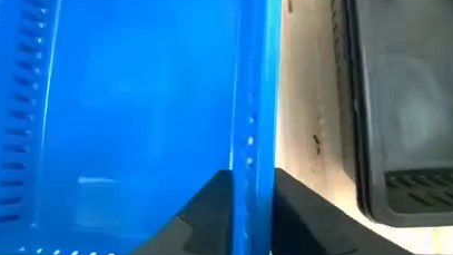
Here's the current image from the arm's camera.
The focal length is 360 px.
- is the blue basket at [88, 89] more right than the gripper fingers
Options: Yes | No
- No
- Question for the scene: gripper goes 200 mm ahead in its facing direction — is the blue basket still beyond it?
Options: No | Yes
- No
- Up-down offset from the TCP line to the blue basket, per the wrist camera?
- 9 mm up.
